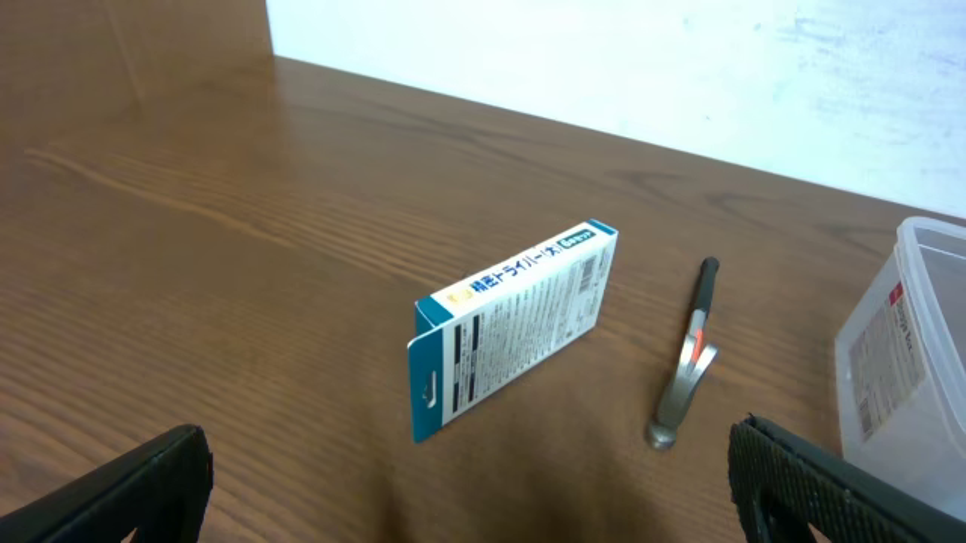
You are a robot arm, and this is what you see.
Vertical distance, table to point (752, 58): 11.4 centimetres
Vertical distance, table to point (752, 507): 15.7 centimetres
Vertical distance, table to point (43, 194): 0.0 centimetres
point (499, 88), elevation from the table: 2.3 centimetres
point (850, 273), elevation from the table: 0.0 centimetres
